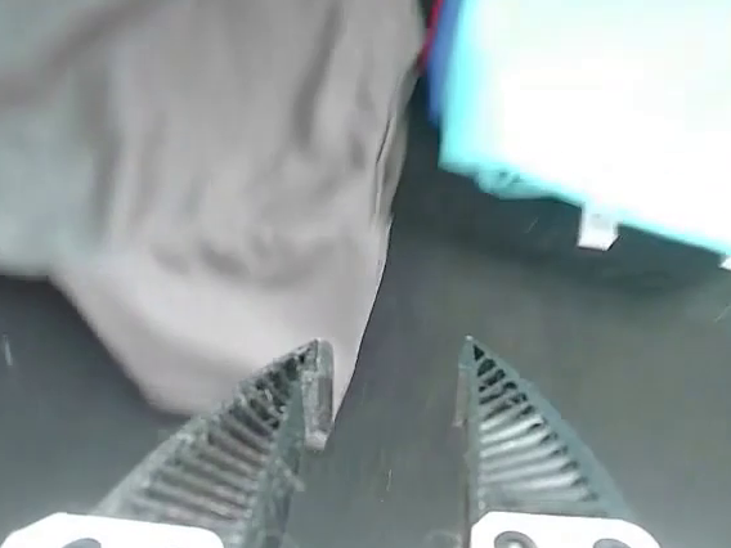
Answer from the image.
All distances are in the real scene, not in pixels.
distance from pixel (22, 465) to pixel (523, 338) ... 23.3 centimetres.
pixel (523, 338) observed depth ... 27.4 centimetres.
pixel (524, 498) depth ... 8.6 centimetres.
pixel (578, 138) / pixel (299, 126) distance ... 11.7 centimetres.
